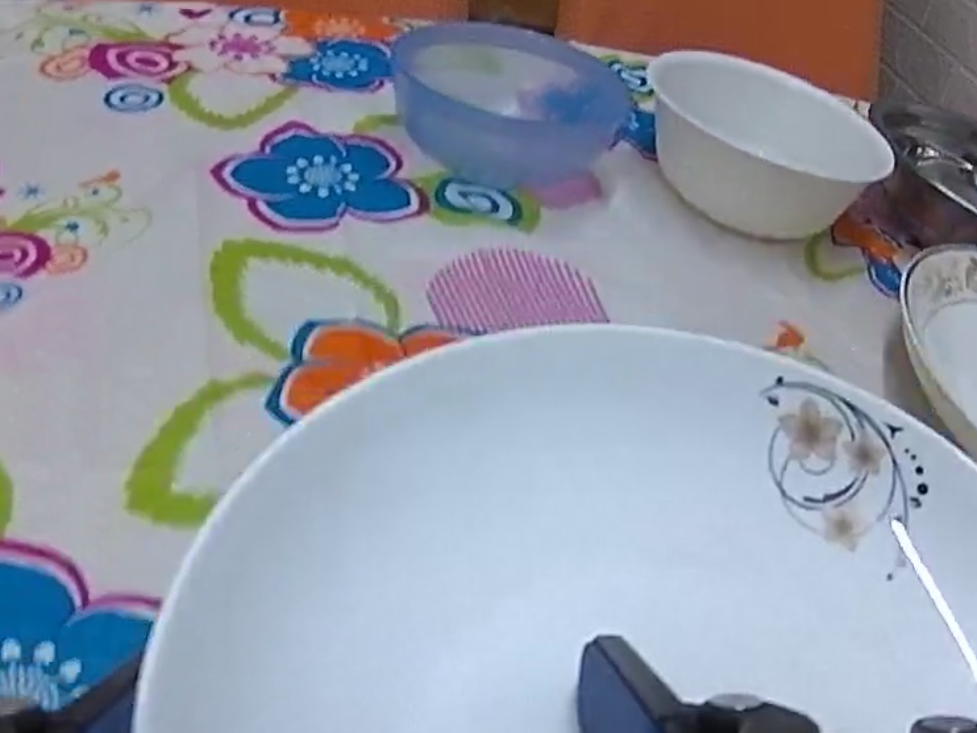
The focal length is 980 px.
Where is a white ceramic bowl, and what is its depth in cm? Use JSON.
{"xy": [798, 173], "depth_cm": 35.7}
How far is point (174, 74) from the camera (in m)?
0.42
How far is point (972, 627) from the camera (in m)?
0.17
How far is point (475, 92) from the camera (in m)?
0.43
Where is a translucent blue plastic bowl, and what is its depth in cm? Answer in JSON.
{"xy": [506, 137], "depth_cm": 35.3}
